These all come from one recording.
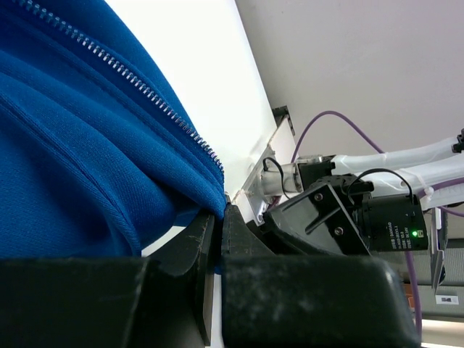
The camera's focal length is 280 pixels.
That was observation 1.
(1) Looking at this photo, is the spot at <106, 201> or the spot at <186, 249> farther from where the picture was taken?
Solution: The spot at <106, 201> is further away.
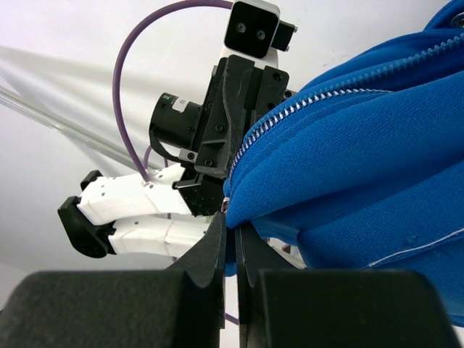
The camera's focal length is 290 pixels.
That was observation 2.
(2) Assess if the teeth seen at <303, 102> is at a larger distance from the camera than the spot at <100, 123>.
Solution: no
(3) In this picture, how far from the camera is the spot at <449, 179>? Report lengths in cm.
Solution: Estimated at 10.7 cm.
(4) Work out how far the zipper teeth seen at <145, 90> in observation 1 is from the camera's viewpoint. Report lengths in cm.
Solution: It's about 12.6 cm away.
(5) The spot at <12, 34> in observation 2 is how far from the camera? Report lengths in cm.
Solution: It's 70.5 cm away.
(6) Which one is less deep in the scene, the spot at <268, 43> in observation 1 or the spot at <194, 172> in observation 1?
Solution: The spot at <194, 172> in observation 1 is nearer the lens.
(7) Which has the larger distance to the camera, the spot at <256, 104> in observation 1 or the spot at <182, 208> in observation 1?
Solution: My answer is the spot at <256, 104> in observation 1.
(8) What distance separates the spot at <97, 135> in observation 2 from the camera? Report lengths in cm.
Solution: Somewhere near 83.9 cm.
